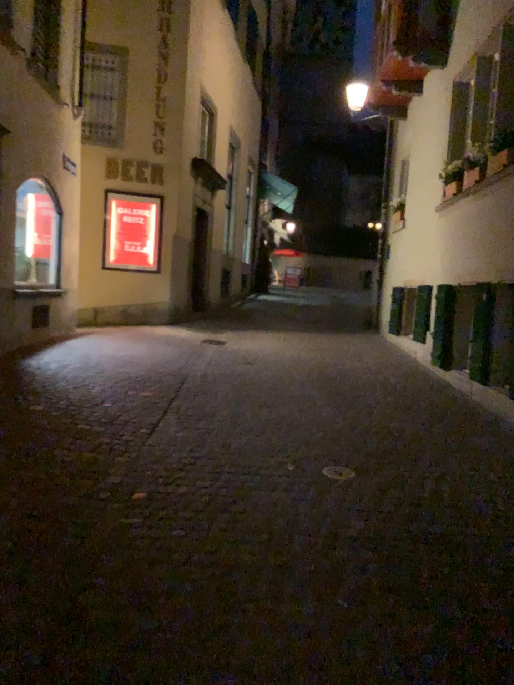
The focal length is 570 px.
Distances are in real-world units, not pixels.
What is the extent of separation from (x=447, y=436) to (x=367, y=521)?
1.85 m

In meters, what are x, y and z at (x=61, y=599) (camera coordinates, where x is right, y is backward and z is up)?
(-0.75, -2.20, -1.01)

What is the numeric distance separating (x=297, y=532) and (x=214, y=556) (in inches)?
18.6

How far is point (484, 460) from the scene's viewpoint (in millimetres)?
4059

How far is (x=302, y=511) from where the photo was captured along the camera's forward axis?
3.08m

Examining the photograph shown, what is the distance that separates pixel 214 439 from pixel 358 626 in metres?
2.23

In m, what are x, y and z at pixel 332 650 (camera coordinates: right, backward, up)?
(0.26, -1.95, -1.07)

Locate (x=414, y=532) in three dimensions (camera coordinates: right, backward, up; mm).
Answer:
(797, -2873, -990)

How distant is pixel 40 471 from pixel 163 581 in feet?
4.34

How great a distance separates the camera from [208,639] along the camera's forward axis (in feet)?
6.63

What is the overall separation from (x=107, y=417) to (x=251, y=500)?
1.81 m

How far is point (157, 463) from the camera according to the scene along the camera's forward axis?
3.71 metres

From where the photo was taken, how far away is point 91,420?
14.7 feet

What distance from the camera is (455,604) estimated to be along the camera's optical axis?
7.45 feet

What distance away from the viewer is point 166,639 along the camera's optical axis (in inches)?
78.8

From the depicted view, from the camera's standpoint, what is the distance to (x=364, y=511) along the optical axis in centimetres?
312

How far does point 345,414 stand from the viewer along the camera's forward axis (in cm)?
495
